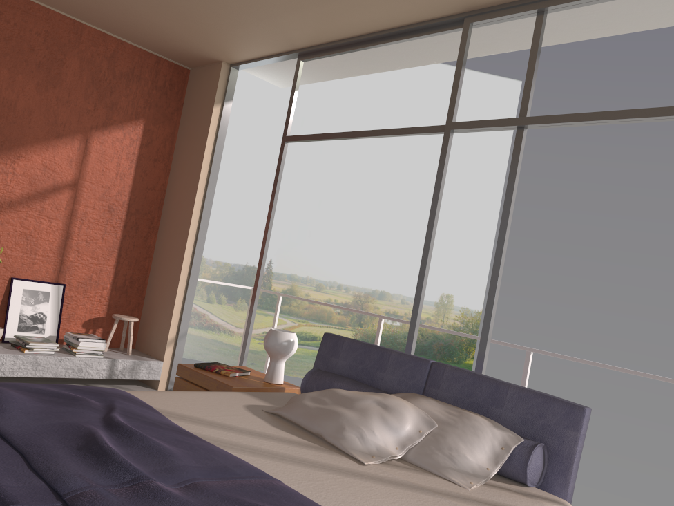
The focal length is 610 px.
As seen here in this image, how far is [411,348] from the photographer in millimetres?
3863

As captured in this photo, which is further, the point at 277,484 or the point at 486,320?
the point at 486,320

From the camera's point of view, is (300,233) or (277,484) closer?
(277,484)

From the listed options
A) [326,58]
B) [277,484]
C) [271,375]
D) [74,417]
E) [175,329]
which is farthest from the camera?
[175,329]

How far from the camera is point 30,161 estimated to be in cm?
527

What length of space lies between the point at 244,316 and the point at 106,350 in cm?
1694

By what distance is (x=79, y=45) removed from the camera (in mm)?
5465

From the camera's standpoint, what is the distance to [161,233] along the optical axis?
611 centimetres

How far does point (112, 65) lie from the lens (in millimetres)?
5682

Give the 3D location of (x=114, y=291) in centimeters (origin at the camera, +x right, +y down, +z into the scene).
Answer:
(-214, 37, 590)

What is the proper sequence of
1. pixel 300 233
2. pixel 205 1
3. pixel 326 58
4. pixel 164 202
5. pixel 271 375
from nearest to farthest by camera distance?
pixel 271 375 < pixel 205 1 < pixel 326 58 < pixel 164 202 < pixel 300 233

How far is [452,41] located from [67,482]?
390 cm

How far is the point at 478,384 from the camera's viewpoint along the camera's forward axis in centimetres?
303

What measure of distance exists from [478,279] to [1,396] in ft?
72.6

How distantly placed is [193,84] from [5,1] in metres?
1.74

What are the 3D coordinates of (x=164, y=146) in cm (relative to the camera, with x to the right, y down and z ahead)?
(-172, -106, 612)

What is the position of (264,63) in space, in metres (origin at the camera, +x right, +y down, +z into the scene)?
(-0.67, -1.73, 5.62)

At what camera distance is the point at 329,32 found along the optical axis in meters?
4.72

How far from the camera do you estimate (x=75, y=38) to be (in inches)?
214

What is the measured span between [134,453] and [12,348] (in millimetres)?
3626

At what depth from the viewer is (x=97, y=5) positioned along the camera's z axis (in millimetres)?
5032

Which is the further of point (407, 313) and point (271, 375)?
point (407, 313)

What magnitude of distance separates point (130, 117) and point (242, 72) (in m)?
17.9
